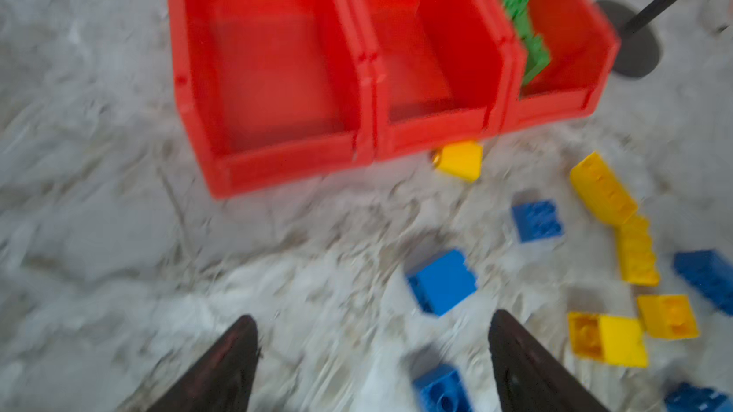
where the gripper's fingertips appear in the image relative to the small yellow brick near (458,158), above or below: below
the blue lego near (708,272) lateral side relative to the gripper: right
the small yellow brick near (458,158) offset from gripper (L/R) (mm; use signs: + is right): +82
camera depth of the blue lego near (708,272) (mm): 273
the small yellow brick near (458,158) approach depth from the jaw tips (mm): 182
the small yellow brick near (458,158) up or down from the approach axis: down
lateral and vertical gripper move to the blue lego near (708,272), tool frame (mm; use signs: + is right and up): [+314, -117]
